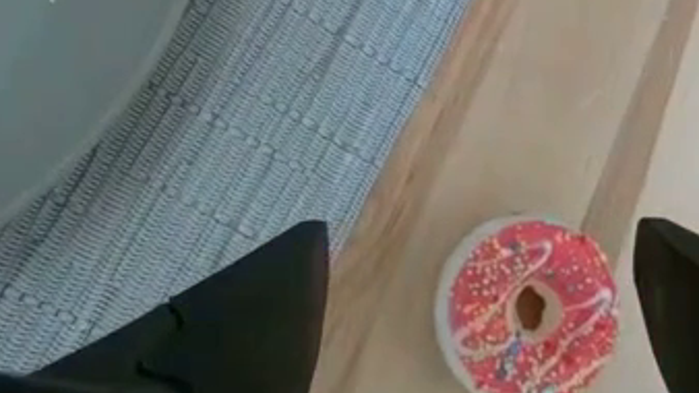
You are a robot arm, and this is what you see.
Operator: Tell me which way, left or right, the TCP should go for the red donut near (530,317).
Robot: right
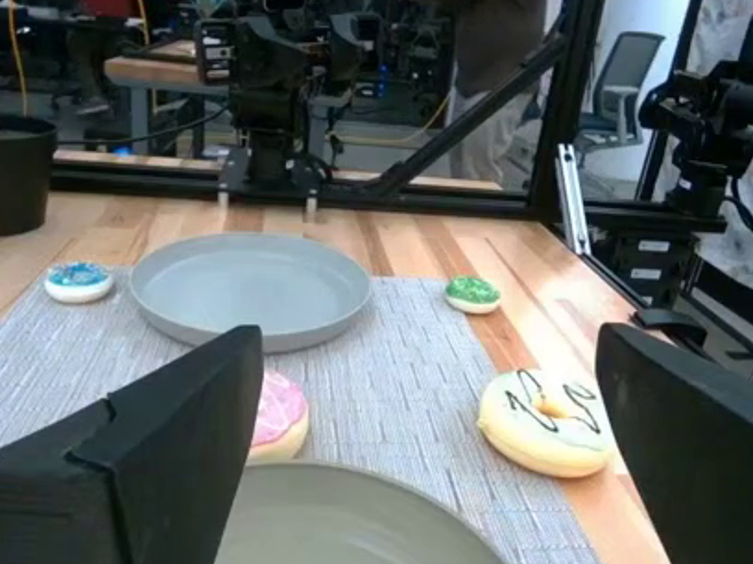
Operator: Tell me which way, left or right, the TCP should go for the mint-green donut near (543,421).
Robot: right
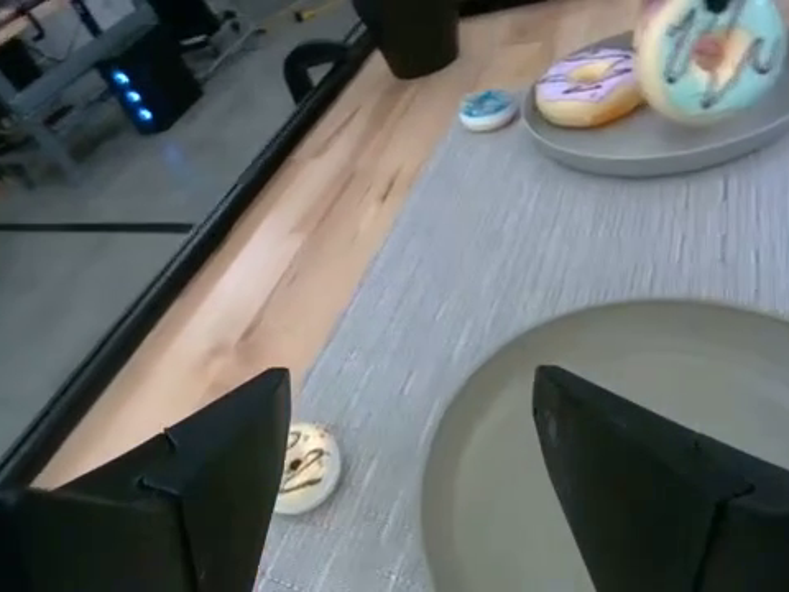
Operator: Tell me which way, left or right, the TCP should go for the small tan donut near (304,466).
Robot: left
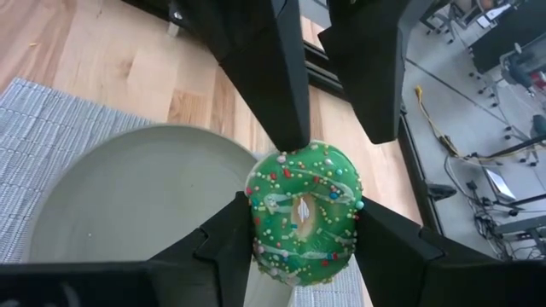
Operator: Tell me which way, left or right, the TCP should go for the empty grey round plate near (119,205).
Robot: left
